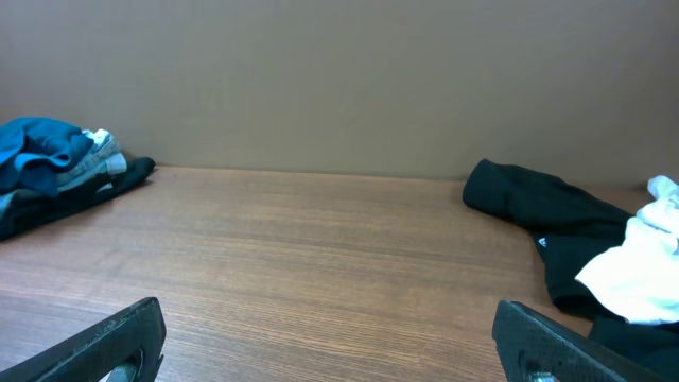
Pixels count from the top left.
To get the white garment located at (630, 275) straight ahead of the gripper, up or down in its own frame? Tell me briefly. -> Go down.
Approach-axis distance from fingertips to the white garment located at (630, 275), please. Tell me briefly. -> 16.2 centimeters.
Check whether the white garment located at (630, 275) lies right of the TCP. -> Yes
